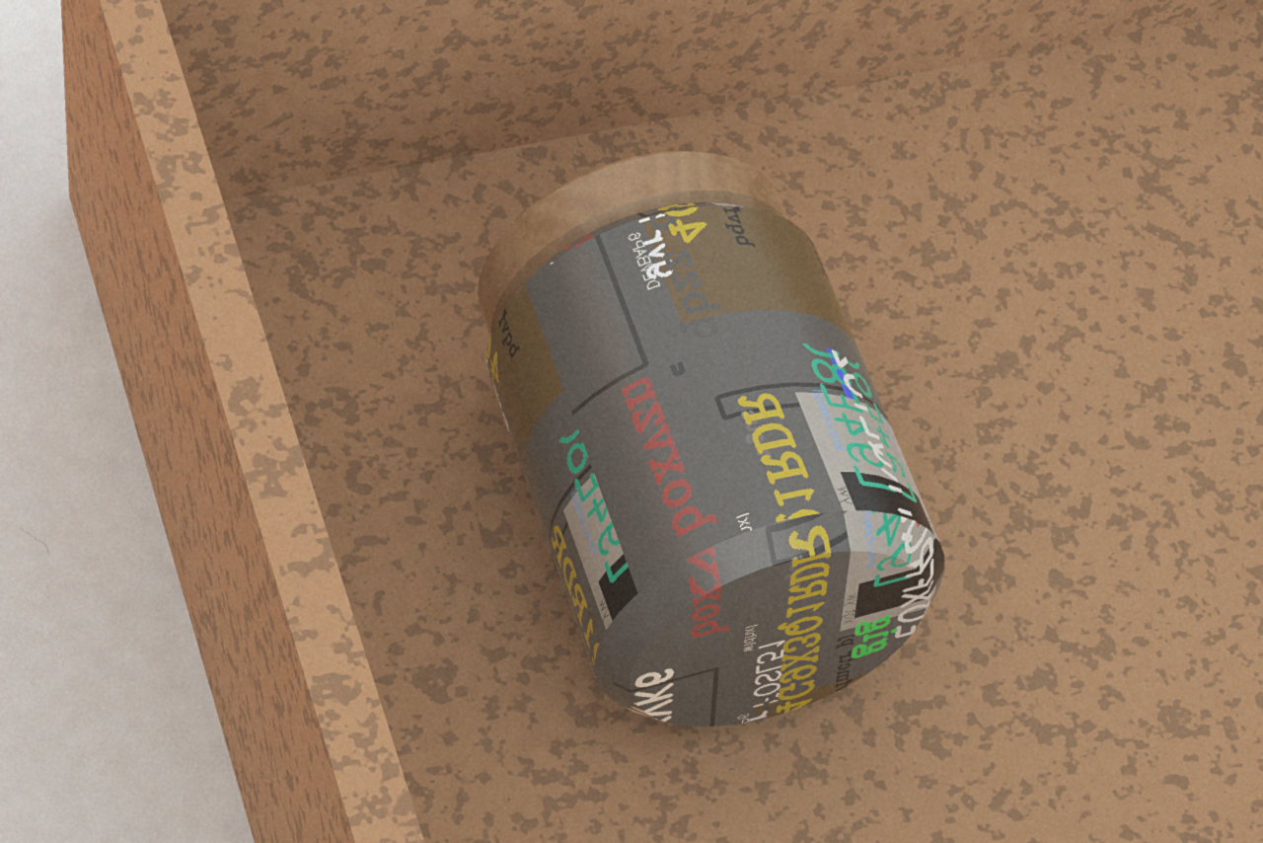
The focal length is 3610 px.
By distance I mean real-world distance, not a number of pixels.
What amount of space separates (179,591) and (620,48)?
0.565 feet

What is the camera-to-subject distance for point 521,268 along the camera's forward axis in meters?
0.80

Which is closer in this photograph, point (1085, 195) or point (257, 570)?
point (257, 570)

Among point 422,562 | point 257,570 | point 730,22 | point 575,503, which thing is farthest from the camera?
point 730,22

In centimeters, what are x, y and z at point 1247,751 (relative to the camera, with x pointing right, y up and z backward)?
(13.9, -7.4, -81.2)

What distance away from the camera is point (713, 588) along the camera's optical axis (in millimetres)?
742

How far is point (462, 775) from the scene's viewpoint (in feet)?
2.59

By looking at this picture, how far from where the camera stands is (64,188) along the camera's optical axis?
2.861 feet

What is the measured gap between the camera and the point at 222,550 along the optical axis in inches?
28.97

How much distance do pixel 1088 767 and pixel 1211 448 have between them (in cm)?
9.5

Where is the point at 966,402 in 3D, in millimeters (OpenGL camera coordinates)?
(80, 5, -859)

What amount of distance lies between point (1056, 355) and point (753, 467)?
0.15 m

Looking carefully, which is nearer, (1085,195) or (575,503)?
(575,503)

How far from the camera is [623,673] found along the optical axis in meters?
0.76

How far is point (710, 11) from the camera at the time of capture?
0.87 metres

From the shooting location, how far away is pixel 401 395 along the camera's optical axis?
33.23 inches

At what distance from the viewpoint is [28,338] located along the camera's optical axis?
846 mm

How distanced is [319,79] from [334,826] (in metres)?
0.24

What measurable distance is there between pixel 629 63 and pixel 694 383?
14.2 cm

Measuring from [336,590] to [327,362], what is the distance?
0.18 m

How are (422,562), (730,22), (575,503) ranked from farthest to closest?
(730,22), (422,562), (575,503)

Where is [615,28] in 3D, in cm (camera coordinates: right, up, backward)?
(-0.4, 9.4, -86.3)
